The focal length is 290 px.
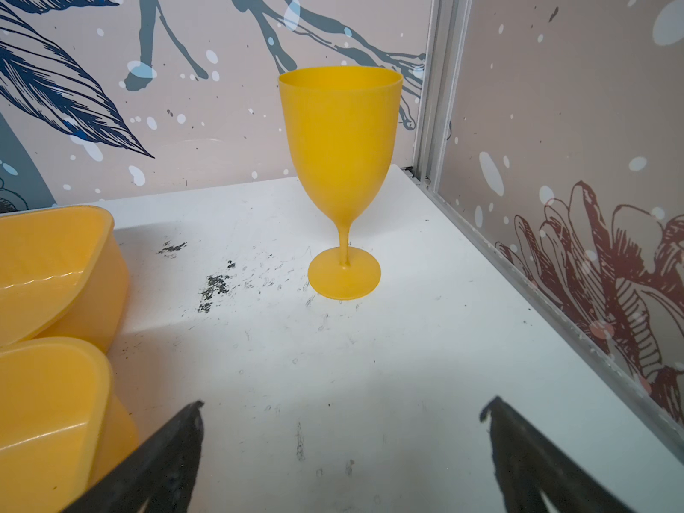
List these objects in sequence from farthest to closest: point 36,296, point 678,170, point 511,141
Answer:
point 511,141 > point 36,296 > point 678,170

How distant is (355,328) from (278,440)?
3.75 inches

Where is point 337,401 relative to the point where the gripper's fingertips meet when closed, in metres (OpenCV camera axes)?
(-0.004, 0.045, 0.106)

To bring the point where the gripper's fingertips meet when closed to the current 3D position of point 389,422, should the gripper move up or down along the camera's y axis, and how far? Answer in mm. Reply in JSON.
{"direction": "down", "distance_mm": 53}

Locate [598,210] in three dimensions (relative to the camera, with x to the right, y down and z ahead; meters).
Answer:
(0.227, -0.038, 0.250)

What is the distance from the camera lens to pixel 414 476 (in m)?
0.169

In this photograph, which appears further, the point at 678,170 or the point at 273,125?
the point at 273,125

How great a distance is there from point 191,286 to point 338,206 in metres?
0.168

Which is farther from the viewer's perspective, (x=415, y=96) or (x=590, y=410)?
(x=415, y=96)

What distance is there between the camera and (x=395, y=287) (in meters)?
0.281

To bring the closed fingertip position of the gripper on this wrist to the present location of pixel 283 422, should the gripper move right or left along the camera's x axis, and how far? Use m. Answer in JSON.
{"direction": "left", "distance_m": 0.039}

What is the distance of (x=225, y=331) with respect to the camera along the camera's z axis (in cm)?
24.6

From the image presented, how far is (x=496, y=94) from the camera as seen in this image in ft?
1.114

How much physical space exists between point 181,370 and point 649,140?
0.380m

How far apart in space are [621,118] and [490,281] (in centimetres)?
15.8

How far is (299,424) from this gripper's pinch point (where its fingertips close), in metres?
0.113

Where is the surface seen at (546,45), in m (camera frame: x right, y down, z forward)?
(0.196, -0.189, 0.268)

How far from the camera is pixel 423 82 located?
1.452 feet

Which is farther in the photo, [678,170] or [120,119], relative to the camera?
[120,119]

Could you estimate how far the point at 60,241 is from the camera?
27.7 cm

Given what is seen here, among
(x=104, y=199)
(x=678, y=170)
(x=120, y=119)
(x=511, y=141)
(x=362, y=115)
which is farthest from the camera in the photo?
(x=104, y=199)

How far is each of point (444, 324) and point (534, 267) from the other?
0.166m

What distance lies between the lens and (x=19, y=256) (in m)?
0.273

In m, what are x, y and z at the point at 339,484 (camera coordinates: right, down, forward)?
(-0.001, 0.121, 0.166)

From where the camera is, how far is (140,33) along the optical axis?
34.8 cm

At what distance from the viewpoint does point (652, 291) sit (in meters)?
0.221

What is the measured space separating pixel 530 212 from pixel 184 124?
1.519ft
